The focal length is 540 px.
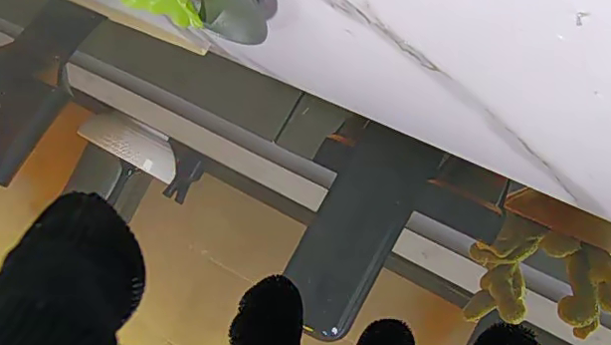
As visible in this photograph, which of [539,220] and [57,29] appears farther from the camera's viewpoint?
[57,29]

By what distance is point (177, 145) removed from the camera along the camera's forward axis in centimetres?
64.5

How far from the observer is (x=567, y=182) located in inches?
15.84

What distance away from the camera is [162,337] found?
580mm

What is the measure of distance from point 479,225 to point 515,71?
21.5 cm

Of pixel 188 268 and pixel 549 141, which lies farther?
pixel 188 268

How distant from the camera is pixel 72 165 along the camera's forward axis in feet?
2.272

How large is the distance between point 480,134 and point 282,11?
17.4 centimetres

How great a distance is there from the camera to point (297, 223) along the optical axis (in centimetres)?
56.2

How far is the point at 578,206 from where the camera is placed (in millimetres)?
436

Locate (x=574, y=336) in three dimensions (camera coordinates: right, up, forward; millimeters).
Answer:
(227, -136, 428)

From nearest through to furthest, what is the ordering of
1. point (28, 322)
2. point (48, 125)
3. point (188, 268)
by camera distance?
point (28, 322) → point (188, 268) → point (48, 125)

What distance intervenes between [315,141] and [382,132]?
72mm

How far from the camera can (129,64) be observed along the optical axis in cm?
71.0

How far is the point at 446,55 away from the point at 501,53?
0.043m

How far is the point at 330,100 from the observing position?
0.570m

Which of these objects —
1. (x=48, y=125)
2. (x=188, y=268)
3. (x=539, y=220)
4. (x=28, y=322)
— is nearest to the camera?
(x=28, y=322)

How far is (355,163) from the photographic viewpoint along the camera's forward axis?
55.6cm

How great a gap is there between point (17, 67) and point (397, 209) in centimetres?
56.6

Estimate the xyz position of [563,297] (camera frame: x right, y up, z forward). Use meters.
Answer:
(0.221, -0.105, 0.439)

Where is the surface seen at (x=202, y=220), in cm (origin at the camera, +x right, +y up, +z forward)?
(-11.2, -5.4, 60.4)

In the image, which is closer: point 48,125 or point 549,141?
point 549,141

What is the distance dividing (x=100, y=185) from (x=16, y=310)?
2.084ft
